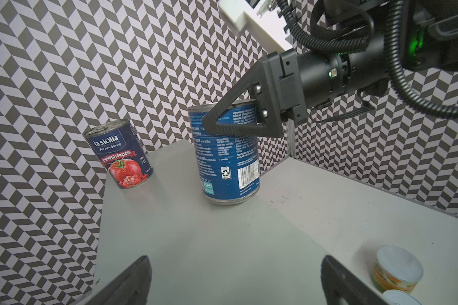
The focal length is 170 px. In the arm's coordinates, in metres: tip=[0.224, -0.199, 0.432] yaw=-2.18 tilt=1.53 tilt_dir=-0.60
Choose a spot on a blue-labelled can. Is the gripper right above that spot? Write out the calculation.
Blue-labelled can: pixel (227, 163)
Spot straight below the gripper: below the image
Offset right in the image ≈ -0.005 m
Offset up in the image ≈ 0.126 m
Image right, in the arm's axes = (cos(yaw), sin(yaw)) = (cos(-2.18), sin(-2.18)) = (-0.572, -0.820)
Image up, in the arm's axes = (-sin(yaw), cos(yaw)) = (0.820, -0.572)
Move = offset right × image right + offset up × image up = -0.005 × (-0.572, -0.820) + 0.126 × (0.820, -0.572) = (0.106, -0.068) m
Goal = tip + move = (0.224, -0.199) + (0.106, -0.068) = (0.330, -0.267) m
Distance to move = √(0.106² + (-0.068)²) = 0.126 m
Lined up (within 0.02 m)? 0.126 ≥ 0.02, so no
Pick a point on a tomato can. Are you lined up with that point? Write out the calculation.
Tomato can: pixel (121, 155)
Spot straight below the gripper: below the image
Offset right in the image ≈ -0.201 m
Offset up in the image ≈ 0.222 m
Image right, in the arm's axes = (cos(yaw), sin(yaw)) = (cos(-2.18), sin(-2.18)) = (-0.572, -0.820)
Image up, in the arm's axes = (-sin(yaw), cos(yaw)) = (0.820, -0.572)
Move = offset right × image right + offset up × image up = -0.201 × (-0.572, -0.820) + 0.222 × (0.820, -0.572) = (0.297, 0.038) m
Goal = tip + move = (0.224, -0.199) + (0.297, 0.038) = (0.521, -0.161) m
Distance to move = √(0.297² + 0.038²) = 0.299 m
Lined up (within 0.02 m)? 0.299 ≥ 0.02, so no
